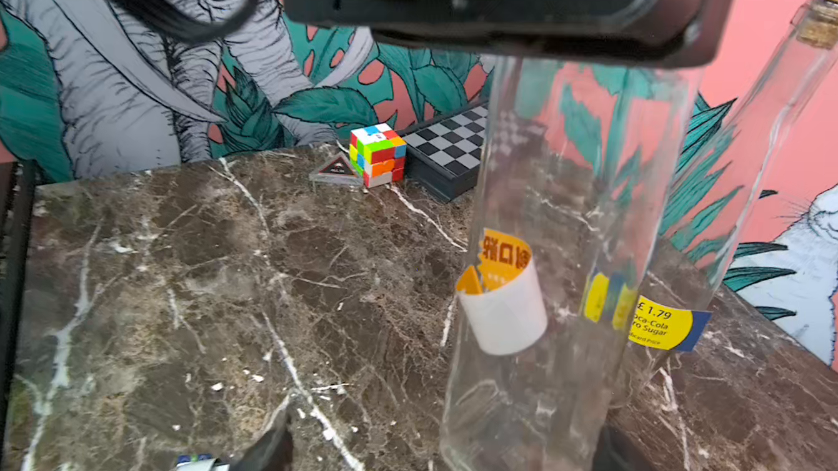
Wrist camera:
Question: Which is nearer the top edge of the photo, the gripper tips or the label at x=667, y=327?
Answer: The label at x=667, y=327 is nearer the top of the photo than the gripper tips.

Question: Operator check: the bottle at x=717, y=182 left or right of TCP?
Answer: Right, as far as I can tell.

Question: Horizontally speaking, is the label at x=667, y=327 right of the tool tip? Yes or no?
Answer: yes

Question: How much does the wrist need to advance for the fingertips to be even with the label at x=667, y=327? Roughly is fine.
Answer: It's 18 centimeters.

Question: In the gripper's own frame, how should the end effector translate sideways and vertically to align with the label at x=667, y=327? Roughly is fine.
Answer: Shift 17 centimeters right and 12 centimeters down.

